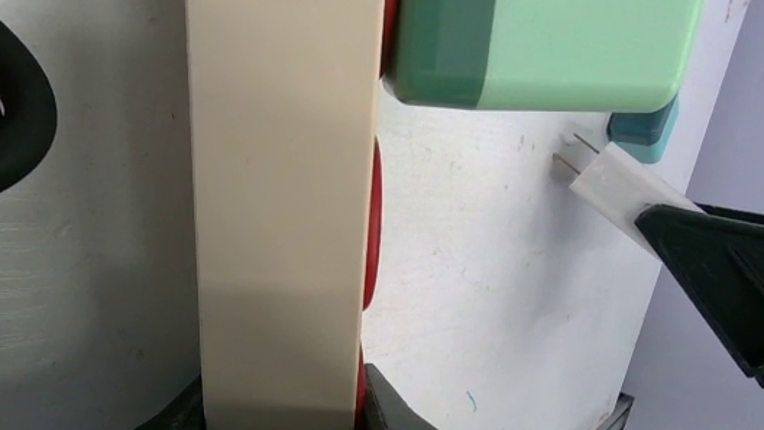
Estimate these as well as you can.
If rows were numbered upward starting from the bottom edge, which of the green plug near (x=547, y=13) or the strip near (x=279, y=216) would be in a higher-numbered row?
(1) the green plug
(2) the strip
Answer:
1
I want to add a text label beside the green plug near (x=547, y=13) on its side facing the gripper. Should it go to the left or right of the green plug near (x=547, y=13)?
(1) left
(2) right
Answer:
1
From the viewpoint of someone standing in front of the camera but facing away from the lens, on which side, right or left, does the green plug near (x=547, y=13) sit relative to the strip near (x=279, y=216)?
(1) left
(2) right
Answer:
2
